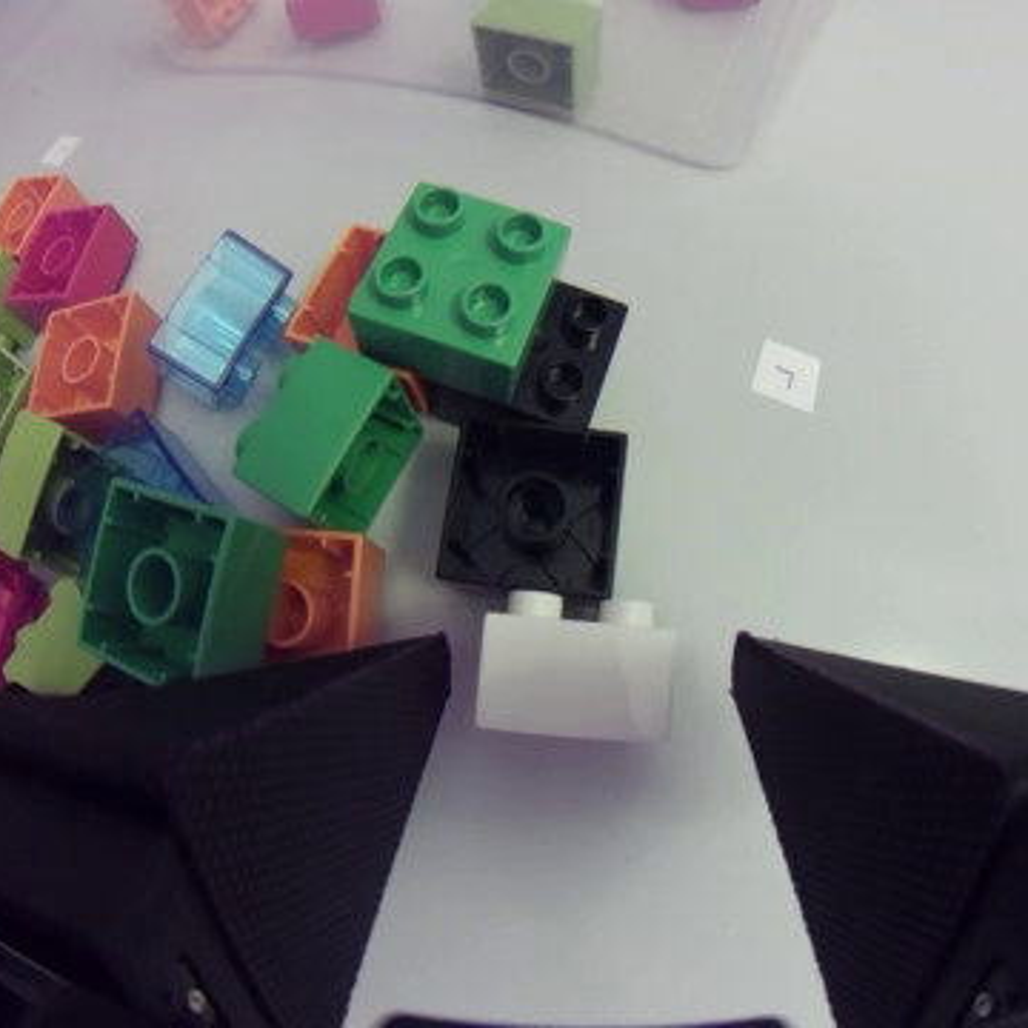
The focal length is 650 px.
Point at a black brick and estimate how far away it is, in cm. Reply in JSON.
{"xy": [532, 515], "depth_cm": 12.1}
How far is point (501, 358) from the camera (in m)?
0.105
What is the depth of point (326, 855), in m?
0.064
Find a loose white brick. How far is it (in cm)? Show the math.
Position in the image: (575, 678)
Opposite edges: (481, 659), (672, 676)
Size in pixels = √((672 - 481)² + (676 - 659)²) = 192 px
Real size ≈ 3.1 cm
Depth = focal length · real size / size in pixels = 650 · 3.1 / 192 = 10.5 cm
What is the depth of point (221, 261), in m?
0.116
